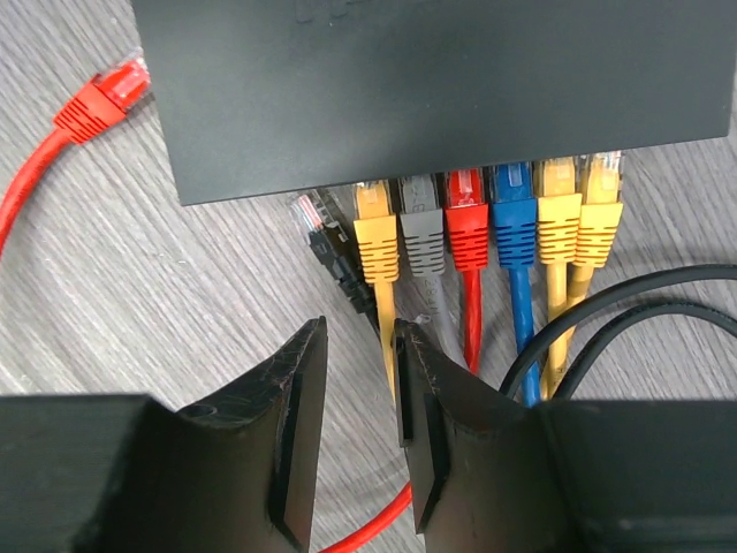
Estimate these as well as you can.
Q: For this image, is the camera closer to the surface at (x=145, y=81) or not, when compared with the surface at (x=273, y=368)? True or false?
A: false
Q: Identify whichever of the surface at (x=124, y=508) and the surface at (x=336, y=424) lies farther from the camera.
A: the surface at (x=336, y=424)
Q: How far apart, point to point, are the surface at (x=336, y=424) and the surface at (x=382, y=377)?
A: 29 millimetres
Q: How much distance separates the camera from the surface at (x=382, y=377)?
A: 177 millimetres
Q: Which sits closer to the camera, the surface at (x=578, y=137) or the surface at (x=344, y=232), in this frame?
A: the surface at (x=578, y=137)
